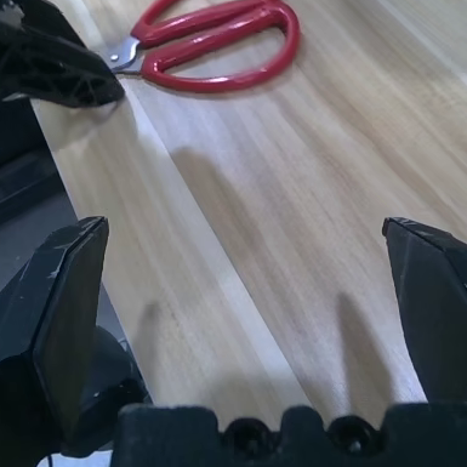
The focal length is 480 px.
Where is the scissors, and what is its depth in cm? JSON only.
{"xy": [221, 24], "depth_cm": 26.2}
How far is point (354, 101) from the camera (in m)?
0.223
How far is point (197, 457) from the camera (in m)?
0.055
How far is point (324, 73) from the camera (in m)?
0.234
